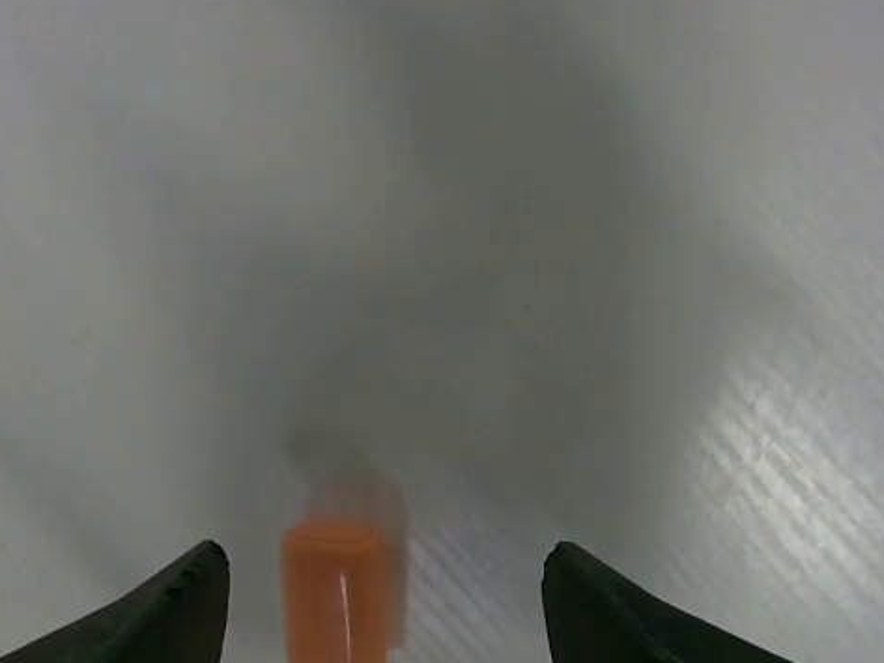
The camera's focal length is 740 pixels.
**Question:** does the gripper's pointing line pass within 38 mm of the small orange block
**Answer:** yep

